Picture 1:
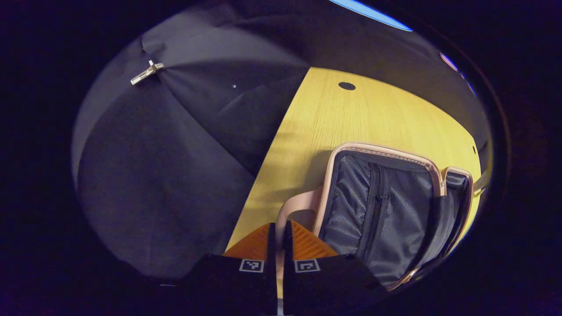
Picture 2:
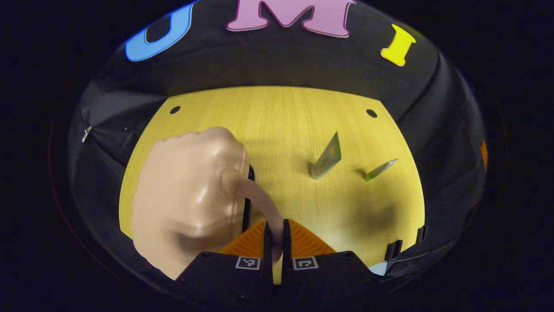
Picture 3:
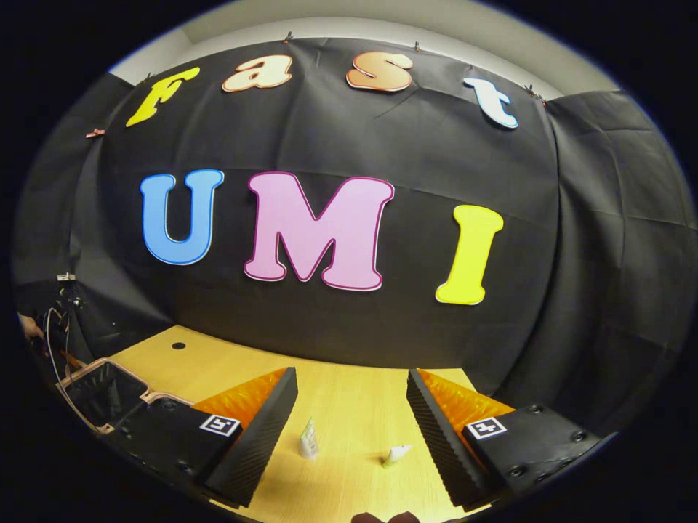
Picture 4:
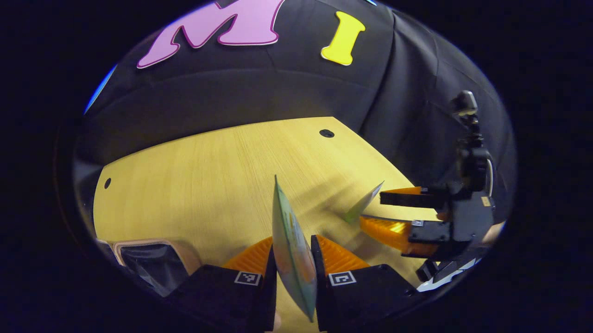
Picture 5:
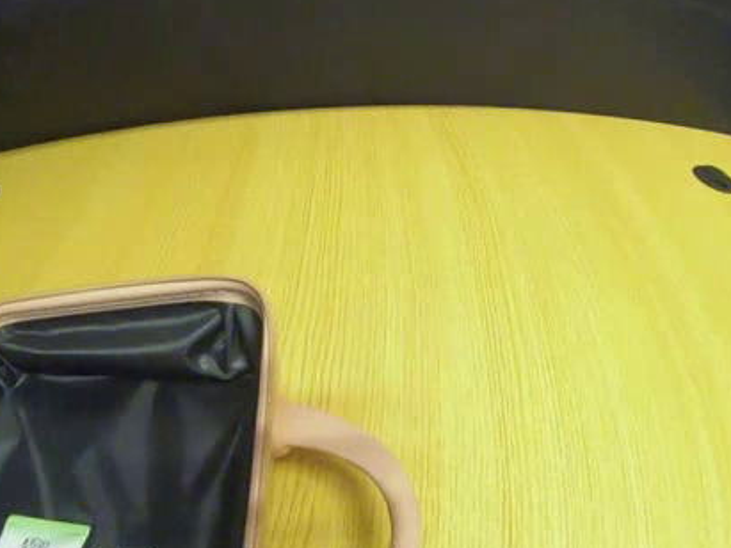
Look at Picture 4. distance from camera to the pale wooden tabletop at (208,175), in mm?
approximately 301 mm
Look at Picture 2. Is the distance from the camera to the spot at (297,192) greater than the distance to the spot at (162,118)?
nope
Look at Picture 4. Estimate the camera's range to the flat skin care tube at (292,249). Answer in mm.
approximately 80 mm
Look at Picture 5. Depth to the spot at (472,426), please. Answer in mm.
approximately 327 mm
